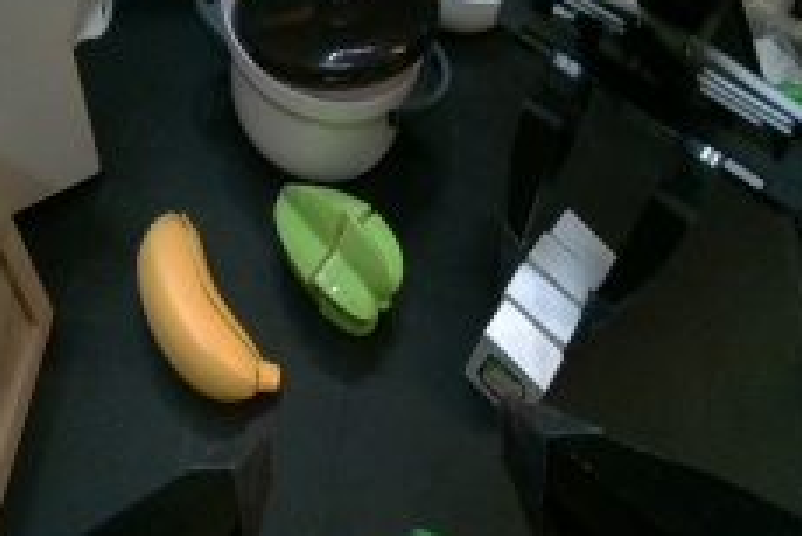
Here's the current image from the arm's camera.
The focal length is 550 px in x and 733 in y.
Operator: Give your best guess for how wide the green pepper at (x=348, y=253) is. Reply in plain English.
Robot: Side to side, the width of the green pepper at (x=348, y=253) is about 5.1cm.
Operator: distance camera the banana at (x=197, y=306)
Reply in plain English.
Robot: The banana at (x=197, y=306) appears at a camera distance of 26.7cm.
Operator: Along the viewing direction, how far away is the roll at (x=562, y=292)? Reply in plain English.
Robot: The roll at (x=562, y=292) lies at roughly 29.4cm from the camera.
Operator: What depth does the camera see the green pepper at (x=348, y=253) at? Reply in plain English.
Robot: The green pepper at (x=348, y=253) has a depth from the camera of 29.2cm.
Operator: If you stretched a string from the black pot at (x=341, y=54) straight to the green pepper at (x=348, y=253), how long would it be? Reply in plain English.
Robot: The Euclidean distance from the black pot at (x=341, y=54) to the green pepper at (x=348, y=253) measures 8.2cm.
